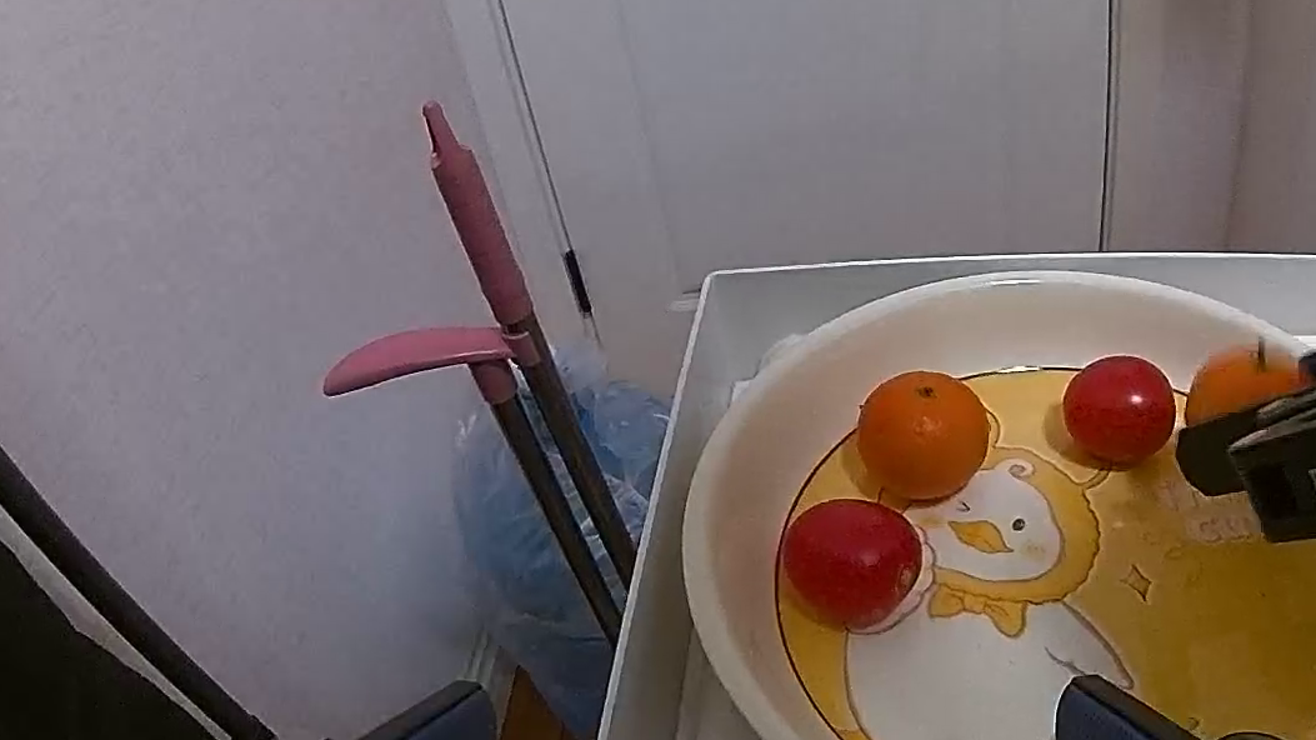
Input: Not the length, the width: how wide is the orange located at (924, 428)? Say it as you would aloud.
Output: Four centimetres.
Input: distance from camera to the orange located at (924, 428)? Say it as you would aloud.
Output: Twenty-four centimetres.
